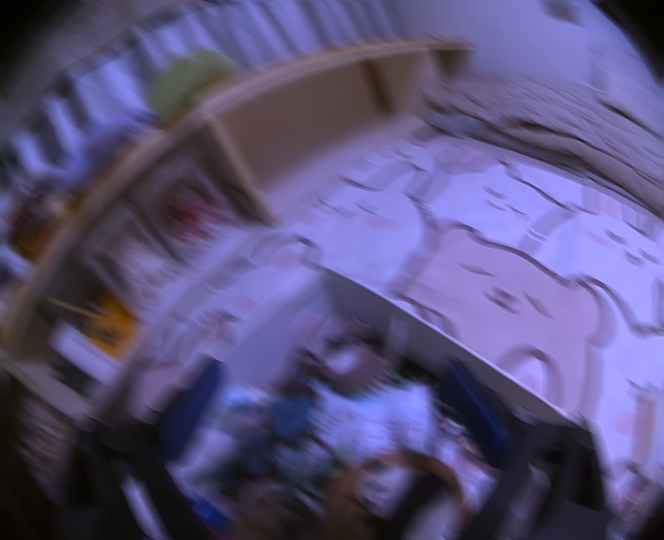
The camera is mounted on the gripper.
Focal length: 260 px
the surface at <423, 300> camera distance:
0.307 m
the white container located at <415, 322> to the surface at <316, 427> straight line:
0.113 m
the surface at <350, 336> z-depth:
0.247 m
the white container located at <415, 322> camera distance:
0.171 m
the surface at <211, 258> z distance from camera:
0.491 m
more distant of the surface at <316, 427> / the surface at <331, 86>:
The surface at <331, 86>
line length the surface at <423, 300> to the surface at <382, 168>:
0.361 m
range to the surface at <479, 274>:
0.307 m
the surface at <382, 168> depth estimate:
0.531 m
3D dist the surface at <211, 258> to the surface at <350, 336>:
0.381 m
